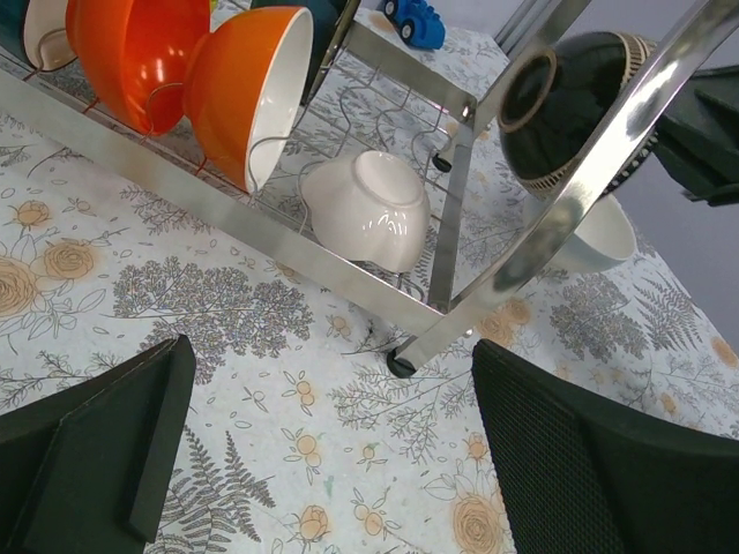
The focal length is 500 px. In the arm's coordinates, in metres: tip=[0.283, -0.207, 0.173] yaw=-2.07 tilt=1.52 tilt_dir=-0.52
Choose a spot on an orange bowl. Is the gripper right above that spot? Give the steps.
Orange bowl: at (249, 58)
Where the gripper would land: (203, 480)
Error right in the image: about -0.037 m (measured in the arm's xy plane; from this camera angle, the point appears right of the landing spot)
Error up in the image: about 0.183 m
Image right, in the arm's axes = (cos(yaw), sin(yaw)) = (cos(-2.07), sin(-2.07)) = (-0.479, -0.878)
Image up, in the arm's axes = (-sin(yaw), cos(yaw)) = (0.878, -0.479)
Move = error right * image right + error up * image up = -0.037 * (-0.479, -0.878) + 0.183 * (0.878, -0.479) = (0.178, -0.055) m
New position = tip + move = (0.283, -0.207) + (0.178, -0.055) = (0.461, -0.262) m
Distance to move = sqrt(0.178^2 + (-0.055)^2) = 0.186 m
Lined up (within 0.02 m)? 0.186 >= 0.02, so no
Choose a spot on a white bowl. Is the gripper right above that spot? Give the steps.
White bowl: at (365, 199)
Where the gripper would land: (203, 480)
Error right in the image: about 0.057 m
Error up in the image: about 0.160 m
Image right, in the arm's axes = (cos(yaw), sin(yaw)) = (cos(-2.07), sin(-2.07)) = (-0.479, -0.878)
Image up, in the arm's axes = (-sin(yaw), cos(yaw)) = (0.878, -0.479)
Move = error right * image right + error up * image up = 0.057 * (-0.479, -0.878) + 0.160 * (0.878, -0.479) = (0.113, -0.127) m
New position = tip + move = (0.283, -0.207) + (0.113, -0.127) = (0.396, -0.334) m
Distance to move = sqrt(0.113^2 + (-0.127)^2) = 0.170 m
Lined up (within 0.02 m)? 0.170 >= 0.02, so no
